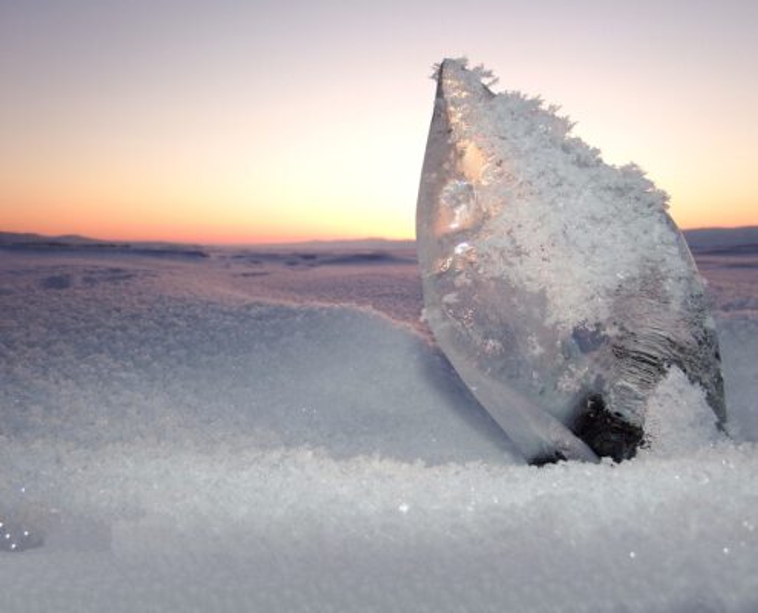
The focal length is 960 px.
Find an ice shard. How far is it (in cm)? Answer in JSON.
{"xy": [552, 275], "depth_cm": 66.1}
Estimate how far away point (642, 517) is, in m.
0.52
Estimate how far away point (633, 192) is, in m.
0.68
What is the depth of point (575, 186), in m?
0.68
